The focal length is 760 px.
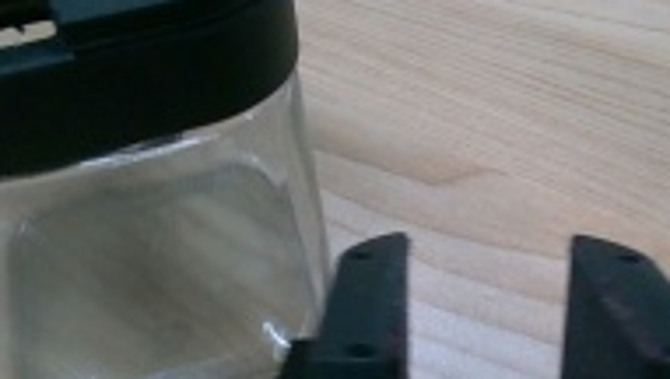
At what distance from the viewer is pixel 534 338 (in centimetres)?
15.3

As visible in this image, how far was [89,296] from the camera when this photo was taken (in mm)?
132

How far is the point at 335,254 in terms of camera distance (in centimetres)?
17.8

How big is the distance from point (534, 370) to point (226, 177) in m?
0.073

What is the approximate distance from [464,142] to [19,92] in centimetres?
12.3

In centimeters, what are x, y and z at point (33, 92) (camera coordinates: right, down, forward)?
(-3.8, -1.2, 10.4)

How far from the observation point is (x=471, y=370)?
5.90 inches

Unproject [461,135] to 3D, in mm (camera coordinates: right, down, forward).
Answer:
(34, -14, 204)

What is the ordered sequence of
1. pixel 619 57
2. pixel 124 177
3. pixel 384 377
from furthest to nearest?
1. pixel 619 57
2. pixel 124 177
3. pixel 384 377

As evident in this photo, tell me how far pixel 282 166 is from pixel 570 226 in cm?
8.1

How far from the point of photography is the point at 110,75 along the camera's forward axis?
0.345 feet

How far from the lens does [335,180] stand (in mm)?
197

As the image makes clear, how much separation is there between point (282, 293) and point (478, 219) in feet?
0.192

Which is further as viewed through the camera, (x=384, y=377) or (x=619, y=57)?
(x=619, y=57)

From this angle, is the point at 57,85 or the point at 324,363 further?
the point at 57,85

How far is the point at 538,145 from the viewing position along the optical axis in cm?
19.8

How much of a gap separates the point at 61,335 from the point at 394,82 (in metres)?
0.124

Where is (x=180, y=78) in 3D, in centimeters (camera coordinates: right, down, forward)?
(-2.0, -1.5, 10.8)

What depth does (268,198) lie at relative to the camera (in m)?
0.130

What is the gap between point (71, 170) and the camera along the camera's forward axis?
114 mm

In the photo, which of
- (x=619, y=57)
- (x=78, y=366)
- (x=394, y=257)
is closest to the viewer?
(x=394, y=257)

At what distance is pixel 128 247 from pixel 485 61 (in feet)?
0.445

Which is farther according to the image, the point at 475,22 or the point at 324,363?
the point at 475,22
